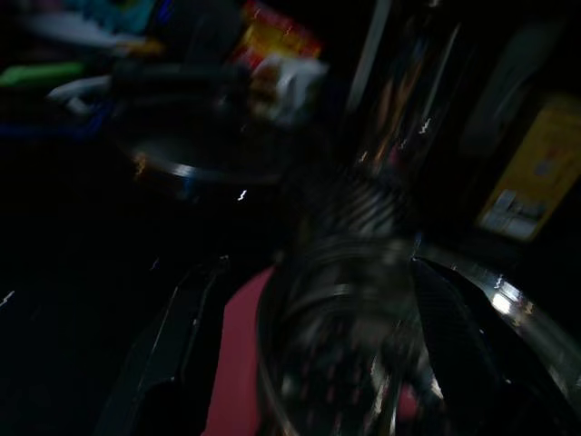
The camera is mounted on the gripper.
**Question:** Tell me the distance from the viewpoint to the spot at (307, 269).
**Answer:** around 0.201m

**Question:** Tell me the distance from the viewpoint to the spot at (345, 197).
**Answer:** around 0.335m

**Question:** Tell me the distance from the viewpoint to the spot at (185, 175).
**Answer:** around 0.342m

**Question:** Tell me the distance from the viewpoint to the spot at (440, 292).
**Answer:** around 0.092m

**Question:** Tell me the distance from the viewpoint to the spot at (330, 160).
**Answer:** around 0.379m

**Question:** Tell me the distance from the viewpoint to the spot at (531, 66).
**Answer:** around 0.296m

